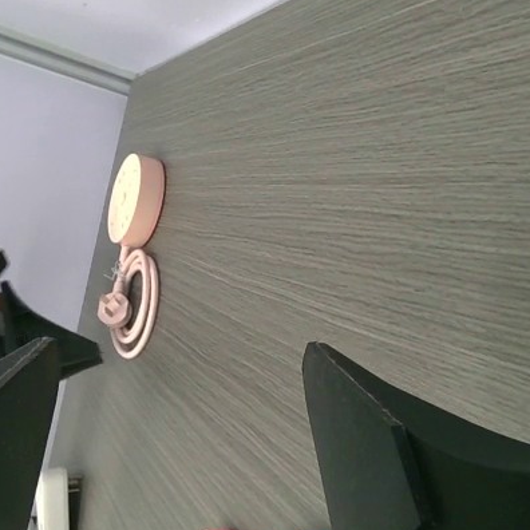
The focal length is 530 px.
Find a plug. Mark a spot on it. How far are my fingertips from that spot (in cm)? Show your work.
Where the fingertips would meet: at (179, 351), depth ≈ 14.9 cm
Plug: at (114, 308), depth ≈ 57.1 cm
Ahead = object depth - fingertip depth = 57.1 - 14.9 = 42.2 cm
Right of the fingertips ≈ -7.9 cm
Down from the fingertips ≈ 0.4 cm
Straight-line distance = √(ahead² + right² + down²) = √(42.2² + (-7.9)² + 0.4²) = 42.9 cm
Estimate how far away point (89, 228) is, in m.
0.798
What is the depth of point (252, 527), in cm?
32.0
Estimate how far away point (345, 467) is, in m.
0.108
